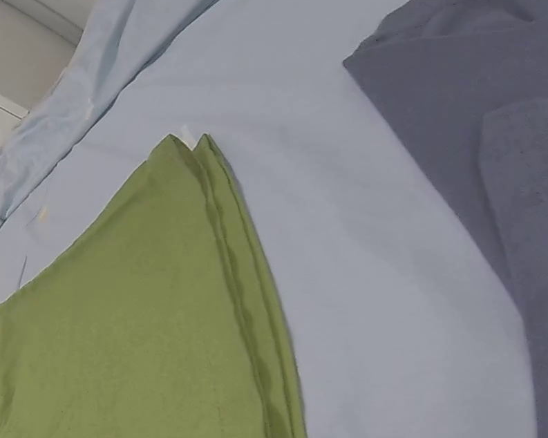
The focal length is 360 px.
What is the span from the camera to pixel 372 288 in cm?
13.9

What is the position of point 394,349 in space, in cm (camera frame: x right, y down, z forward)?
(4.4, 4.2, 12.1)

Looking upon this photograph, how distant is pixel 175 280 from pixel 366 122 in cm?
12.8

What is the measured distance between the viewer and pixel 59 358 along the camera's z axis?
0.215 m

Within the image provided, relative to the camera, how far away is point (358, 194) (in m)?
0.166

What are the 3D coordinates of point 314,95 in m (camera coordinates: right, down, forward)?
(0.025, -0.071, 0.218)

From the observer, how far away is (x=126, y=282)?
21.9cm

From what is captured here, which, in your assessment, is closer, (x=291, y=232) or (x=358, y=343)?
(x=358, y=343)

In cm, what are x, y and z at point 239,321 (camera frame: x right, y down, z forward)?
(-1.4, 4.5, 15.5)

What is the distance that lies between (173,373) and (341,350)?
82mm

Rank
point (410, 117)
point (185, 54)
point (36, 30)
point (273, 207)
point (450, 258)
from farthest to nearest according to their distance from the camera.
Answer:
point (36, 30) → point (185, 54) → point (273, 207) → point (410, 117) → point (450, 258)

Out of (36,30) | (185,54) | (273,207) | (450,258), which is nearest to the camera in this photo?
(450,258)

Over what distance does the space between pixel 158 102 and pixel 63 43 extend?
4.526 feet

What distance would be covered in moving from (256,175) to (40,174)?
0.527 m

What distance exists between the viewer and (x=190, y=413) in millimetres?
139

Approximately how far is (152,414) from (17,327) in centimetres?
22.3

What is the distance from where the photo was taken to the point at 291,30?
0.894 feet

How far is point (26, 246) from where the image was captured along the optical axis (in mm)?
452

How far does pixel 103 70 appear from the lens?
46.6cm

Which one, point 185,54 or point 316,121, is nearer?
point 316,121

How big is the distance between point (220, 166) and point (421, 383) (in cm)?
16.7

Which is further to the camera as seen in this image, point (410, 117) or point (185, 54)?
point (185, 54)

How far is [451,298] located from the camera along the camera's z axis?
0.121 metres
